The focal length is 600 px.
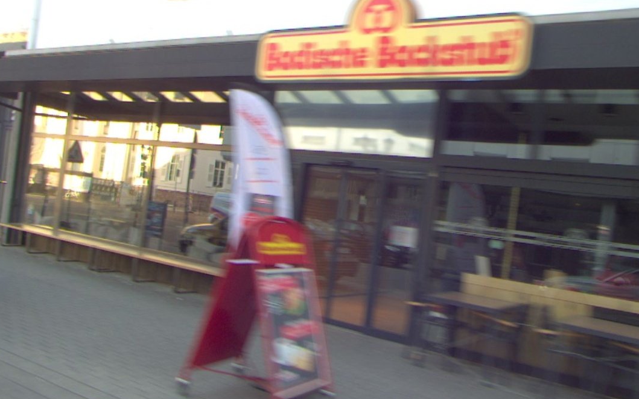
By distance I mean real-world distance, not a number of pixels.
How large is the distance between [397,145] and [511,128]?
8.73ft

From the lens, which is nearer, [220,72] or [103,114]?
[220,72]

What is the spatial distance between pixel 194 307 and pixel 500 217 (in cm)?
472

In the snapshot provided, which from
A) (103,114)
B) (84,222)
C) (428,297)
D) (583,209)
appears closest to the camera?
(428,297)

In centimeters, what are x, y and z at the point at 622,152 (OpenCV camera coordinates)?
(540, -81, 1035)

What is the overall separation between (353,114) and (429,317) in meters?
2.92

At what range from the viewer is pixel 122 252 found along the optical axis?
9.95 m

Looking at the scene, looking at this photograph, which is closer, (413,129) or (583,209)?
(413,129)

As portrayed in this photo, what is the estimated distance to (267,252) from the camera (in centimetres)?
441

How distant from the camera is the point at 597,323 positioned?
18.4ft

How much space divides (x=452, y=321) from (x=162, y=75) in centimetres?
456

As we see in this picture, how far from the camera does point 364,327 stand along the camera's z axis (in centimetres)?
784

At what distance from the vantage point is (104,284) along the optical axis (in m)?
9.09

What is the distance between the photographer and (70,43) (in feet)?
38.2

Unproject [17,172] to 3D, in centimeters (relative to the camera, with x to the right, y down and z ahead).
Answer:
(-598, -50, 1225)

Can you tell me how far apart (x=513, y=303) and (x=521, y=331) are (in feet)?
1.57

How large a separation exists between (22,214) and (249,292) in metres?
9.18

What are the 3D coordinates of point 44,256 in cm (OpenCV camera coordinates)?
(-506, 103, 1129)

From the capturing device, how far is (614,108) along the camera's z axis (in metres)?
6.93

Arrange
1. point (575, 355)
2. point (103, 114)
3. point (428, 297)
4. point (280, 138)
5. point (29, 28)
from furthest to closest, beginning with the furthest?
point (103, 114) → point (29, 28) → point (428, 297) → point (575, 355) → point (280, 138)

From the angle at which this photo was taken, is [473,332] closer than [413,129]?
Yes

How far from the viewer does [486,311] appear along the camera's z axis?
573 centimetres

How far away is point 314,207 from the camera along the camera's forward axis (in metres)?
9.70
